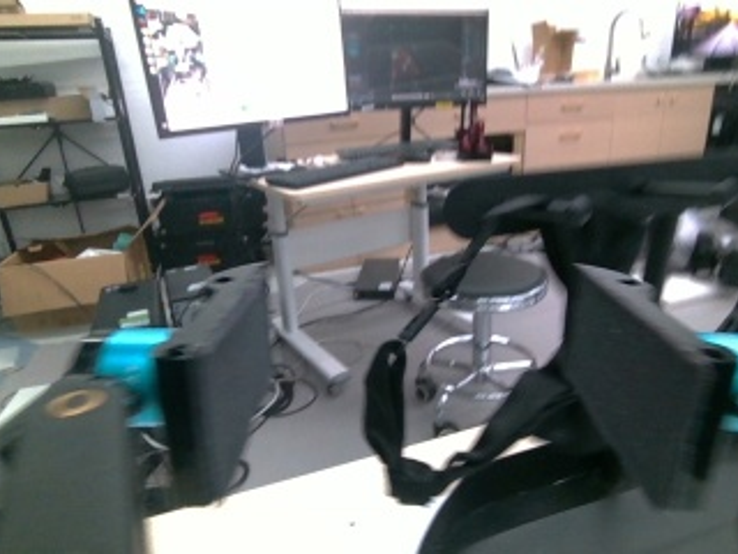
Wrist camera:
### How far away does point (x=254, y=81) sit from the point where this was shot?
It's 1.4 meters away.

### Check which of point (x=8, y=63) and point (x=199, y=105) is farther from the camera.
Point (x=8, y=63) sits farther back.

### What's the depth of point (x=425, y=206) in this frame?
1.9 meters.

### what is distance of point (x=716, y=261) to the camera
2.1 meters, roughly.

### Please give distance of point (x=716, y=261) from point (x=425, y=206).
I get 1.3 meters.

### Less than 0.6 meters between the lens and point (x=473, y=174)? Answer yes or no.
No.

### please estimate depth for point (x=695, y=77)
Maybe 2.9 meters.

